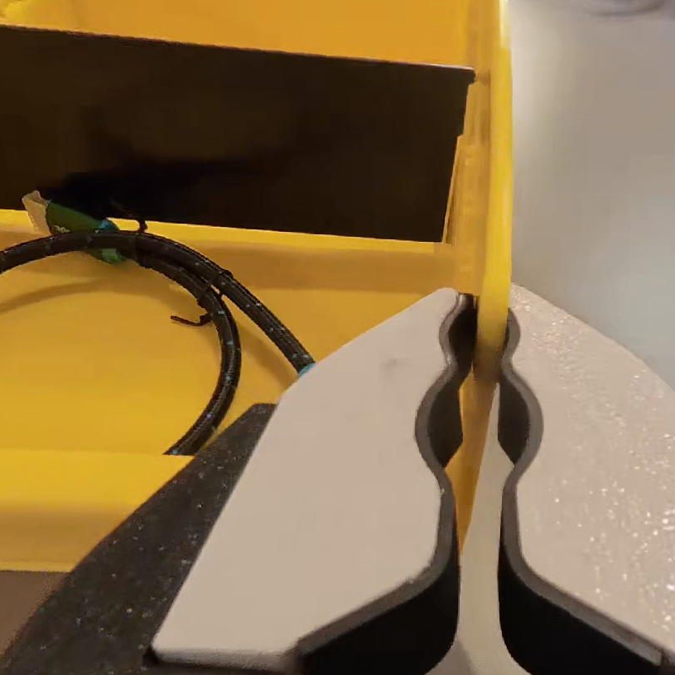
The dark divider at 166,126 lies at roughly 24.7 cm from the camera.
Ranking pixel 482,518 and pixel 386,629 by depth, the farther comes out as pixel 482,518.
The range from the camera to pixel 38,191 is 27.4 cm.
Taking depth into account, pixel 38,191 and the dark divider at 166,126 are 5.9 cm apart.
The Euclidean distance from pixel 482,518 to pixel 159,573 measures 13.8 cm.
